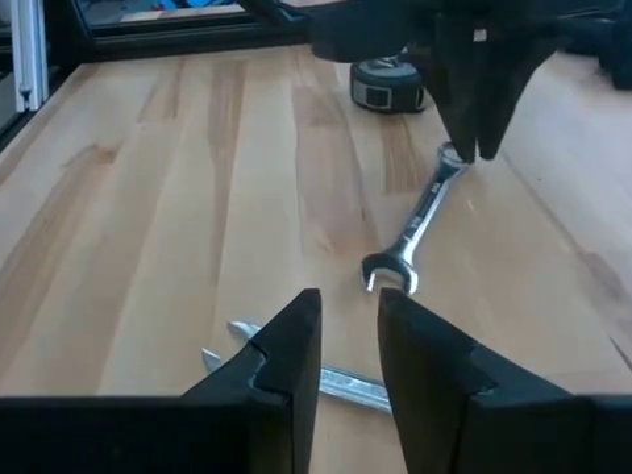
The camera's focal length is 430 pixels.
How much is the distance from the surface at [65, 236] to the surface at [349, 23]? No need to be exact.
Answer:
20 centimeters.
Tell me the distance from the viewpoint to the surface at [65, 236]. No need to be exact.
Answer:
26 centimeters.
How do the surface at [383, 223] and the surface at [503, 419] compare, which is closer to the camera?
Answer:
The surface at [503, 419].
